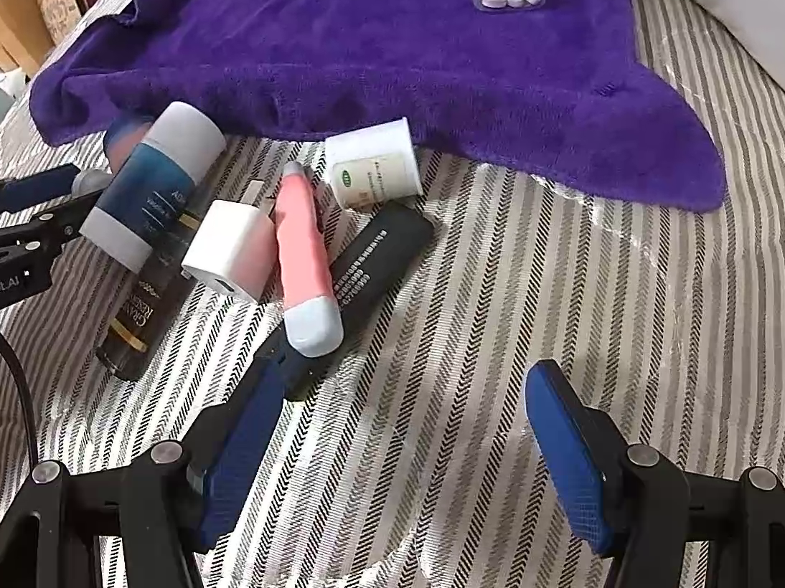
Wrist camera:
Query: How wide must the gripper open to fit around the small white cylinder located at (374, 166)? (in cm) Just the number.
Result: 3.1
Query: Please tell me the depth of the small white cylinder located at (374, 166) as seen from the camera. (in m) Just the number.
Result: 0.146
